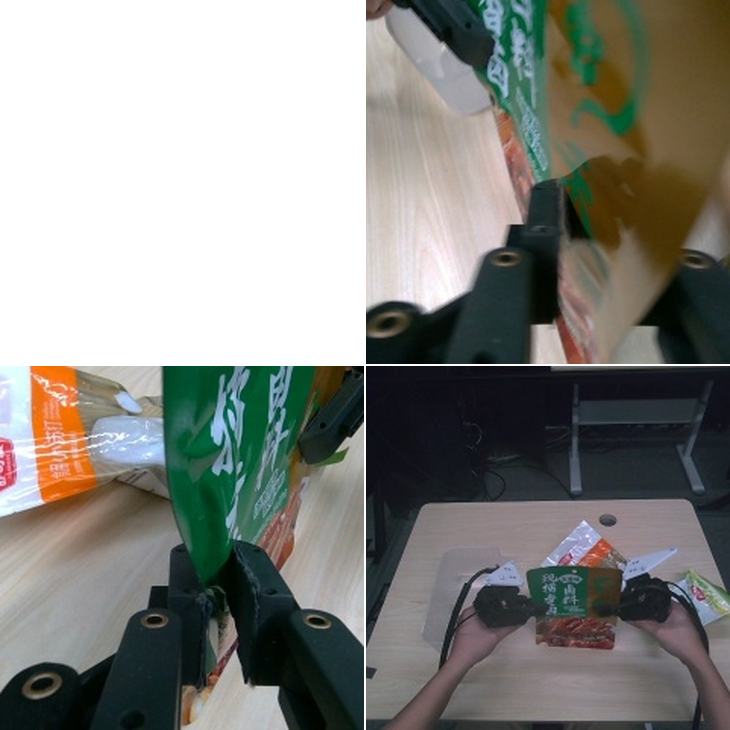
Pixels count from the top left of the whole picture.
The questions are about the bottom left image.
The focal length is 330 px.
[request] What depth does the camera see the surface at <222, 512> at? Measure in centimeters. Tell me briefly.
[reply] The surface at <222, 512> sits 8.1 cm from the camera.
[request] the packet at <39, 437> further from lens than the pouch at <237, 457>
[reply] Yes.
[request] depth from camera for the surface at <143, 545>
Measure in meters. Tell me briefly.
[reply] Seen from the camera, the surface at <143, 545> lies at a depth of 0.250 m.
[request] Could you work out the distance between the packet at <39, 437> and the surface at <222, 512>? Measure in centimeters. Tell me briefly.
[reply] The straight-line distance between the packet at <39, 437> and the surface at <222, 512> is 20.5 cm.
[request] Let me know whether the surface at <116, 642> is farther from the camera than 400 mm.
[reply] No.
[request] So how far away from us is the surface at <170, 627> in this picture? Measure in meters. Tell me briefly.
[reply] From the viewpoint of this photo, the surface at <170, 627> is 0.070 m away.
